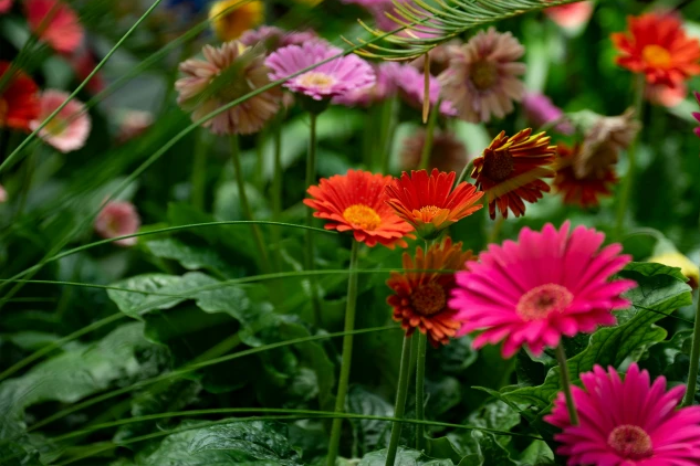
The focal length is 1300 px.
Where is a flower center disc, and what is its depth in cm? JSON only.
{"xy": [544, 302], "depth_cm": 68.0}
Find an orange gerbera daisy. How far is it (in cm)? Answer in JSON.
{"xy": [428, 290], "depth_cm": 77.5}
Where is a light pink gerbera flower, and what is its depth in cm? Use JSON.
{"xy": [541, 288], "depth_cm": 68.9}
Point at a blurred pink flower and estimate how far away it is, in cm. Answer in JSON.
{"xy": [484, 76], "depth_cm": 100.4}
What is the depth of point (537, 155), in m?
0.806
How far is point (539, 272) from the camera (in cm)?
69.6
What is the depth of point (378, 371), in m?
1.050
